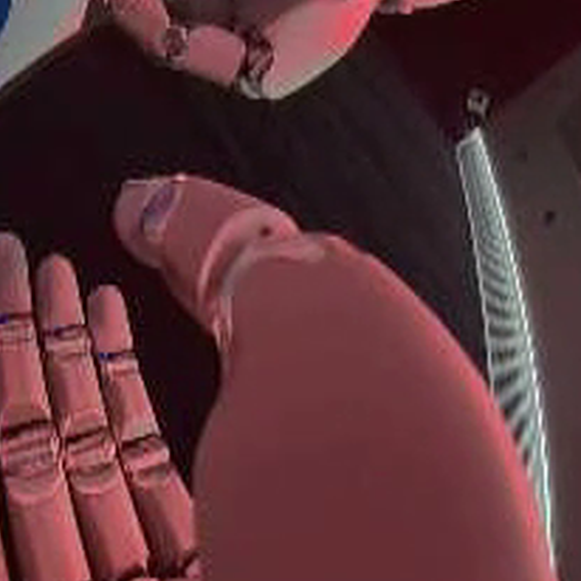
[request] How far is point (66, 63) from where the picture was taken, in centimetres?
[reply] 27.2 cm
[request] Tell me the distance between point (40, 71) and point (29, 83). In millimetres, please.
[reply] 16 mm
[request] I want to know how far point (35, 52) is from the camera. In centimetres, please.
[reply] 22.5 cm
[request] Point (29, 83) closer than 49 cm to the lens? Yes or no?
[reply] yes
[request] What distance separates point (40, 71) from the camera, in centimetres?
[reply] 24.6 cm
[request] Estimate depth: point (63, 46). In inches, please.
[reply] 10.4 in
